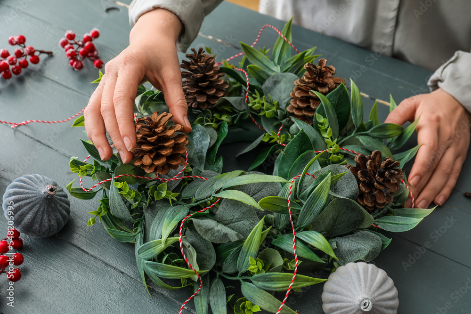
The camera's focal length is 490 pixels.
**Question:** how far away is the pine cone near (312, 83) from the green leaf near (282, 280)
Round it. Spell it out.
**Answer:** Twenty-one centimetres.

**Question:** Guess the length of the pine cone near (312, 83). Round it. Spell it out.
**Answer:** Seven centimetres.

**Question:** The green leaf near (282, 280) and the pine cone near (312, 83): which of them is farther from the lens?
**Answer:** The pine cone.

